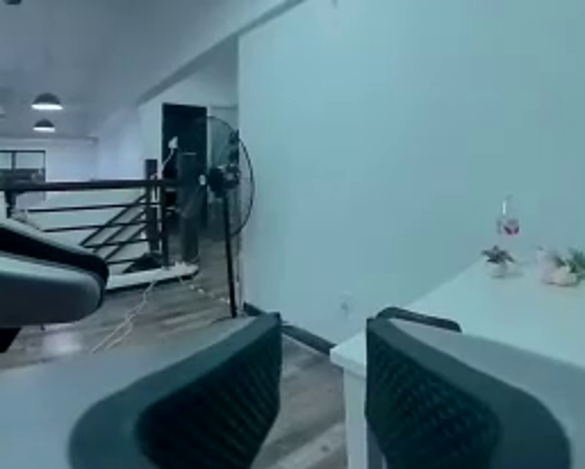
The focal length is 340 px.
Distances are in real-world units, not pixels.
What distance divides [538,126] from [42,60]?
560.9 cm

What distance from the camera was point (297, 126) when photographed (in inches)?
73.52

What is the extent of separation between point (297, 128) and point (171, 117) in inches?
98.47

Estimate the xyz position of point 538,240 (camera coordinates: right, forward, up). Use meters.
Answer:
(0.830, 1.029, -0.054)

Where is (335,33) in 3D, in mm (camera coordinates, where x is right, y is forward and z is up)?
(211, 1529, 1007)

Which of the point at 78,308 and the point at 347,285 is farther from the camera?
the point at 347,285

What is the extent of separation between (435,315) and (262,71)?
184.7 centimetres

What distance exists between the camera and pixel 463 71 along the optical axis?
1103mm

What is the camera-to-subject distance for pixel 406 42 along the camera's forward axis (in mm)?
1248

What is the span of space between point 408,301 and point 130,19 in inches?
182.05

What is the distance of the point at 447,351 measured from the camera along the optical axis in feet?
0.30

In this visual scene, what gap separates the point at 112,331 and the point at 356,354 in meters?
2.30

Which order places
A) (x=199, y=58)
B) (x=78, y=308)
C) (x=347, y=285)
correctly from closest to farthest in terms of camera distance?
1. (x=78, y=308)
2. (x=347, y=285)
3. (x=199, y=58)

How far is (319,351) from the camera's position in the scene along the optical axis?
201.2cm

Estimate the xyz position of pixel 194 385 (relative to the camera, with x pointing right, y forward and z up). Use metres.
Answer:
(-0.021, 0.073, -0.032)

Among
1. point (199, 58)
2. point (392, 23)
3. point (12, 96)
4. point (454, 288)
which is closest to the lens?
point (454, 288)

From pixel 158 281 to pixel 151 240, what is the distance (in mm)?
490

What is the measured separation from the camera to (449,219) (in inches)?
50.44

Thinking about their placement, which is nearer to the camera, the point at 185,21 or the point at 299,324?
the point at 299,324

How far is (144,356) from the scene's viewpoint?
3.06 inches

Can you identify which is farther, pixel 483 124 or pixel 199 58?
pixel 199 58

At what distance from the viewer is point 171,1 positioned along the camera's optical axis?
2860 mm

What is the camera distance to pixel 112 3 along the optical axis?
3.44 meters
